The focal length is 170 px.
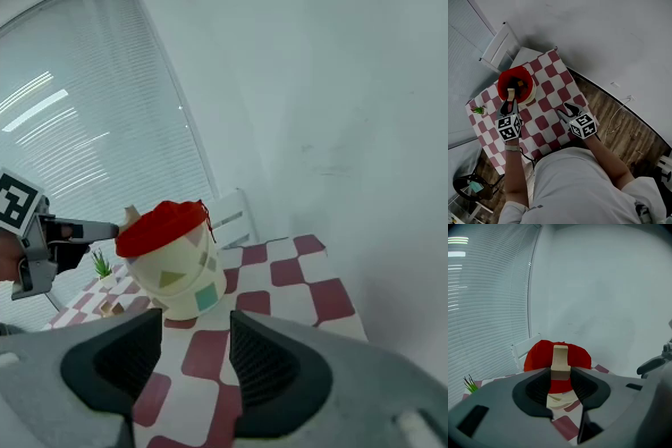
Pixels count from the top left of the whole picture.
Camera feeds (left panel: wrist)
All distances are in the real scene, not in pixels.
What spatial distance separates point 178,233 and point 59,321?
53.5 cm

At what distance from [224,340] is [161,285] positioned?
5.54 inches

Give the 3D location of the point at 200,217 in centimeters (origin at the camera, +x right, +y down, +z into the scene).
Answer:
(-4.1, -1.2, 29.2)

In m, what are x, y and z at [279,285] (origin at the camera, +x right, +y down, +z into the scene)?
(0.114, 0.122, 0.332)

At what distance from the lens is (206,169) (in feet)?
2.59

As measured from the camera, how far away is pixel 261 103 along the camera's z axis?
0.68m

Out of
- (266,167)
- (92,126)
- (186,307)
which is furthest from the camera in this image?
(266,167)

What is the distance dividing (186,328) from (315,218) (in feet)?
2.18

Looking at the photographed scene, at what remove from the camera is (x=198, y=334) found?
270mm

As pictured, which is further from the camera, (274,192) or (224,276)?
(274,192)

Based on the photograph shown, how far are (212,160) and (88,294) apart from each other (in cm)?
76.6

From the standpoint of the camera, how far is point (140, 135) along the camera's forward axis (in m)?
0.67

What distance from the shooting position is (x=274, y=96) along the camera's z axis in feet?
1.98

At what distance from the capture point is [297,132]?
59.9 centimetres

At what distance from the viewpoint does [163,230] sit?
24.8cm

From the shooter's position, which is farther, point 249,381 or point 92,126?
point 92,126

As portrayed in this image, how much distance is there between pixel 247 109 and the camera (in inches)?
30.48
